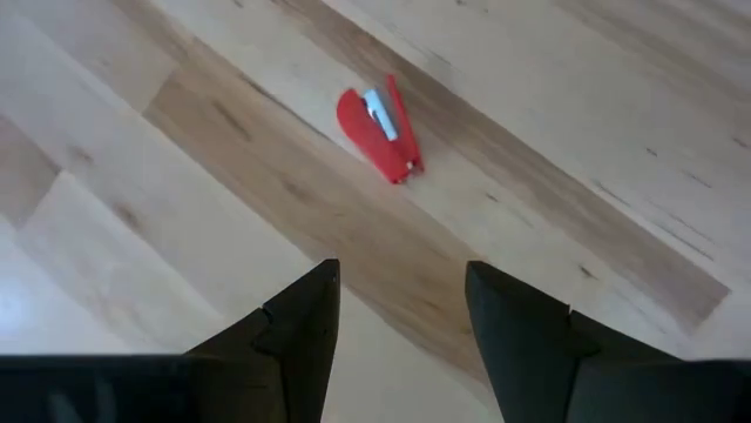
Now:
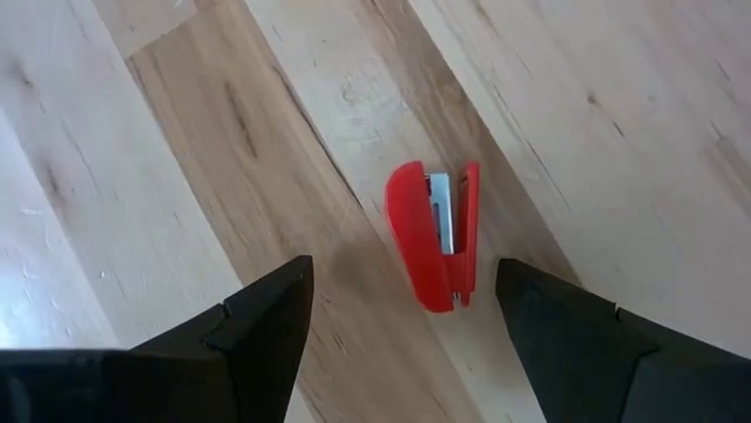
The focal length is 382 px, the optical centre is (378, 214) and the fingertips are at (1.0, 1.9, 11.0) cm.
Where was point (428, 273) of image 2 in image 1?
[385, 156]
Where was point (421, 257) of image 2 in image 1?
[377, 150]
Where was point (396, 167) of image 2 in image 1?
[338, 99]
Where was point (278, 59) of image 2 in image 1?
[241, 69]
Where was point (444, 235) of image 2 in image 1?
[386, 128]
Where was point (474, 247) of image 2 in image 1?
[409, 127]
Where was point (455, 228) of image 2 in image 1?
[392, 120]
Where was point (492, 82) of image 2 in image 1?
[388, 21]
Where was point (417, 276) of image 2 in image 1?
[379, 163]
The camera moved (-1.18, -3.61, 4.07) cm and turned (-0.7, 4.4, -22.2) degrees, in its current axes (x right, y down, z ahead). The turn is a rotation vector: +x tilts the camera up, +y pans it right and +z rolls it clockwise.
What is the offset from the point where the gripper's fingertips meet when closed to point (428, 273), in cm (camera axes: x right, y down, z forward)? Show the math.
In image 1: (385, 156)
Lens distortion: small
Corrected for the turn = (385, 156) rotated by (0.7, -4.4, 22.2) degrees = (379, 153)
Disparity in y = 153 - 273 = -120 px
Pixels from centre = 153 - 214 = -61 px
Depth = (focal length * move down - pixels from centre * move ahead) / disparity = (382 * (-3.61) - (-61) * 4.07) / (-120) = (-1379.02 - (-248.27)) / (-120) = -1130.75 / (-120) = 9.4 cm
Right of the camera = (x - centre x) * depth / focal length = (428 - 378) * 9.4 / 382 = 1.2 cm
Down from the camera = (y - centre y) * depth / focal length = (273 - 214) * 9.4 / 382 = 1.5 cm
Offset = (right, down, depth) - fingertips = (1.2, 1.5, 9.4) - (1.0, 1.9, 11.0) = (0.2, -0.4, -1.6) cm
Between the fingers? yes
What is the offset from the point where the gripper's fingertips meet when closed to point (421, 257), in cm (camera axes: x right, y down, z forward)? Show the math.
In image 1: (377, 150)
Lens distortion: small
Corrected for the turn = (377, 150) rotated by (0.7, -4.4, 22.2) degrees = (374, 144)
Disparity in y = 144 - 257 = -113 px
Pixels from centre = 144 - 214 = -70 px
Depth = (focal length * move down - pixels from centre * move ahead) / disparity = (382 * (-3.61) - (-70) * 4.07) / (-113) = (-1379.02 - (-284.9)) / (-113) = -1094.12 / (-113) = 9.7 cm
Right of the camera = (x - centre x) * depth / focal length = (421 - 378) * 9.7 / 382 = 1.1 cm
Down from the camera = (y - centre y) * depth / focal length = (257 - 214) * 9.7 / 382 = 1.1 cm
Offset = (right, down, depth) - fingertips = (1.1, 1.1, 9.7) - (1.0, 1.9, 11.0) = (0.1, -0.8, -1.3) cm
Between the fingers? maybe
